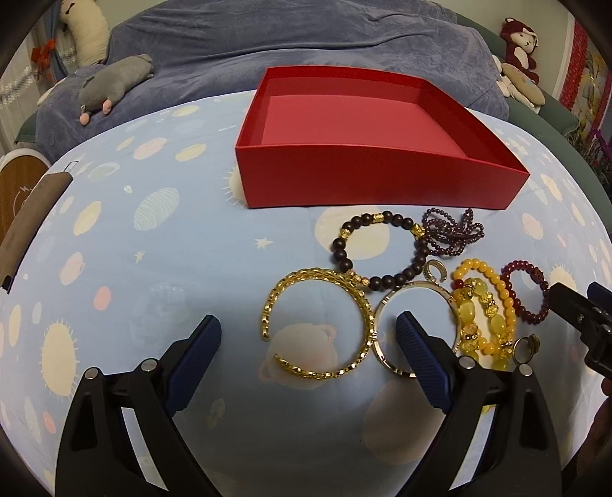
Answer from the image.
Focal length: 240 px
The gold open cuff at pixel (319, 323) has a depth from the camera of 117 mm.
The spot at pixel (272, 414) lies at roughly 91 mm from the camera.
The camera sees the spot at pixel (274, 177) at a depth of 139 mm.
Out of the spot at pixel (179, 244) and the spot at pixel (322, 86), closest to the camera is the spot at pixel (179, 244).
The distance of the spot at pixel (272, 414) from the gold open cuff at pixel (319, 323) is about 53 mm.
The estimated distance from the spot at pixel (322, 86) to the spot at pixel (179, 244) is 291 mm.
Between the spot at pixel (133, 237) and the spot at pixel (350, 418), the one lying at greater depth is the spot at pixel (133, 237).
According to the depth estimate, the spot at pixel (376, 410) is 91 mm from the camera.
